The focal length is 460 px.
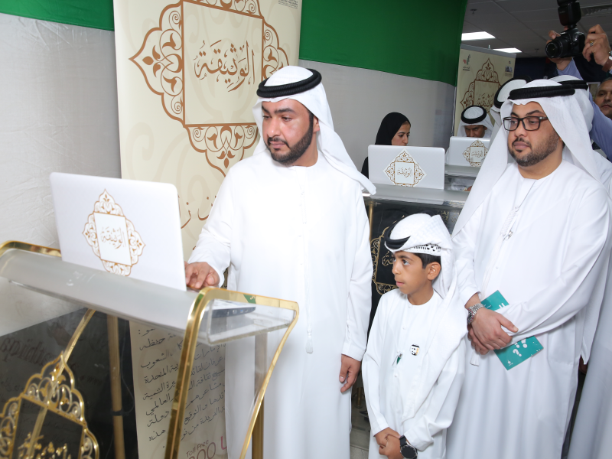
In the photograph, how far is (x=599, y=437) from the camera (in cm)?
193

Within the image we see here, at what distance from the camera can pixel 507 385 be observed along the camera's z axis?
1.80 metres

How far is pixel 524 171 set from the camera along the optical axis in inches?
74.0

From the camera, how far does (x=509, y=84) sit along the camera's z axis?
4797mm

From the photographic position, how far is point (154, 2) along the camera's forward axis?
1719 mm

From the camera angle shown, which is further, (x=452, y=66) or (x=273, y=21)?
(x=452, y=66)

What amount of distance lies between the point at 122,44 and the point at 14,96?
40 cm

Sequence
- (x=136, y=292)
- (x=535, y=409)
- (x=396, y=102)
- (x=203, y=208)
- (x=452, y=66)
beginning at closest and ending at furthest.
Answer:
(x=136, y=292) → (x=535, y=409) → (x=203, y=208) → (x=396, y=102) → (x=452, y=66)

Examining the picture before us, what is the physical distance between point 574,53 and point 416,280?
179cm

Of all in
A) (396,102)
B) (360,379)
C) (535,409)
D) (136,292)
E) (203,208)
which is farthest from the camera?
(396,102)

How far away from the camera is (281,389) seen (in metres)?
1.70

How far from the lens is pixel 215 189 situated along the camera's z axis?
2.13 m

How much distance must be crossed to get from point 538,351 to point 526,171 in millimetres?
712

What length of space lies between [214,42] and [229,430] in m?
1.60

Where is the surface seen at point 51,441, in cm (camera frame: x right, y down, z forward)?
(-56, 47, 101)

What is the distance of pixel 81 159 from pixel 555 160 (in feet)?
6.11

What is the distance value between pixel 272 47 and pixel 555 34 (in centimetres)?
161

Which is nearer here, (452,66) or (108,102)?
(108,102)

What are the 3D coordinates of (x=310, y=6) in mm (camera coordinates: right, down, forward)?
(35, -1582, 3252)

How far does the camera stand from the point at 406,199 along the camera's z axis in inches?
85.3

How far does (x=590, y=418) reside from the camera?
2.01 m

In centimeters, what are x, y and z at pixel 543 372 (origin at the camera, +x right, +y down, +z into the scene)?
(91, 55, 175)
